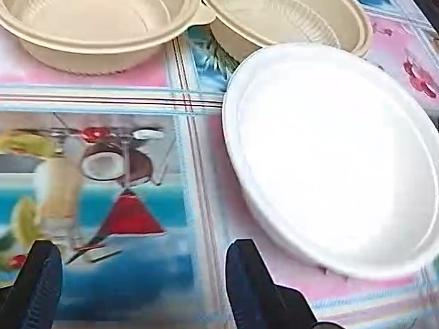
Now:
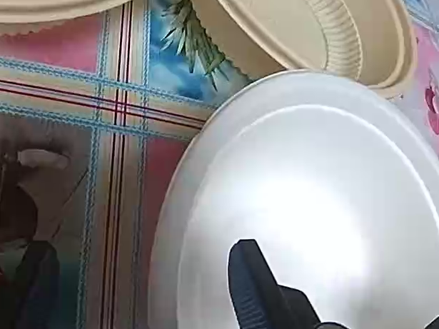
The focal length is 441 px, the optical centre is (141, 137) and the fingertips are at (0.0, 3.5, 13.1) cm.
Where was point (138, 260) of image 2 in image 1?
[219, 183]
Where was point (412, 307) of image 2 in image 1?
[410, 183]
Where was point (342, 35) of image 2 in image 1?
[323, 37]
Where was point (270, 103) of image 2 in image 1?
[262, 65]
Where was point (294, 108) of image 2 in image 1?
[277, 65]
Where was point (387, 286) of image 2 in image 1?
[389, 175]
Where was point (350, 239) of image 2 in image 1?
[345, 145]
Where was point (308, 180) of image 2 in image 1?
[303, 109]
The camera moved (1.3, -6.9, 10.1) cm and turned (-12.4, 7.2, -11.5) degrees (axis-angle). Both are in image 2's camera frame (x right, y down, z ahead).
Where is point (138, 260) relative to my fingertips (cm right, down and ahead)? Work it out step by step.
Same point in image 1: (219, 183)
Lens distortion: small
Without the rotation = (219, 183) rotated by (12.4, -7.2, 11.5) degrees = (162, 97)
Shift in y = 97 − 260 = -163 px
Pixels from centre = 97 − 137 = -40 px
Depth = (focal length × move down − pixels from centre × move ahead) ÷ shift = (441 × (-6.9) − (-40) × 10.1) ÷ (-163) = (-3042.9 − (-404)) ÷ (-163) = -2638.9 ÷ (-163) = 16.2 cm
Right of the camera ≈ -0.1 cm
Down from the camera ≈ 4.7 cm
Offset = (right, down, depth) − fingertips = (-0.1, 4.7, 16.2) − (0.0, 3.5, 13.1) = (-0.1, 1.2, 3.1) cm
Would closing now pinch that exact spot? no
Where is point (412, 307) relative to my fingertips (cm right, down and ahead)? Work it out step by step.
Same point in image 1: (410, 183)
Lens distortion: too large to triangulate
Depth by eye ≈ 15.3 cm
Right of the camera ≈ 11.6 cm
Down from the camera ≈ 7.3 cm
Offset = (right, down, depth) − fingertips = (11.6, 7.3, 15.3) − (0.0, 3.5, 13.1) = (11.6, 3.8, 2.2) cm
Would closing now pinch that exact spot? no
